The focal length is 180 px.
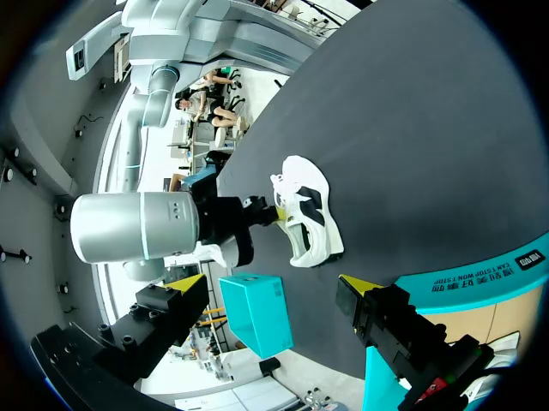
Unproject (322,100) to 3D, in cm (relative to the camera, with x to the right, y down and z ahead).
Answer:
(13.4, -29.4, 41.0)

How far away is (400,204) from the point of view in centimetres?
27.3

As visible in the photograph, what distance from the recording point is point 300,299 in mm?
522

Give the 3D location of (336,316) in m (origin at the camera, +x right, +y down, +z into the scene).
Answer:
(0.167, 0.281, 0.396)

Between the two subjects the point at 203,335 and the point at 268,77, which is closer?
the point at 268,77

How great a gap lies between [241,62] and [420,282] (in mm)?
1078

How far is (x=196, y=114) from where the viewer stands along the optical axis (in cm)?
265.6

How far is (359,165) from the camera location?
0.34 metres

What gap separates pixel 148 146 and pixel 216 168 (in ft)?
6.50

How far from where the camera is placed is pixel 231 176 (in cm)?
99.9

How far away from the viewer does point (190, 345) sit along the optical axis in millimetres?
2381

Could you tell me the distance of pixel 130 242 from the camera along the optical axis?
17.0 cm

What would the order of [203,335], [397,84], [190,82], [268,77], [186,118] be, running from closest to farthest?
[397,84] → [190,82] → [268,77] → [203,335] → [186,118]

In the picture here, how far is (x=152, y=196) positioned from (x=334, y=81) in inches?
18.86

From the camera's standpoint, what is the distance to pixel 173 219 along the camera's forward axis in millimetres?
206

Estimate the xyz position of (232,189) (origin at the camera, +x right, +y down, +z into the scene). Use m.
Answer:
(-0.230, -0.113, 0.996)

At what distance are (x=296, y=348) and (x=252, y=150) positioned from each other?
84.3cm

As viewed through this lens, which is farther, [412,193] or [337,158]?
[337,158]

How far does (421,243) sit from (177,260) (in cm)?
326.2

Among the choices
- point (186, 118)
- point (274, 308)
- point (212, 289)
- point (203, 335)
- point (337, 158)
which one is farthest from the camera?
point (186, 118)

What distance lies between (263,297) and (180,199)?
0.46m

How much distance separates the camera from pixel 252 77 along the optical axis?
248.5 centimetres
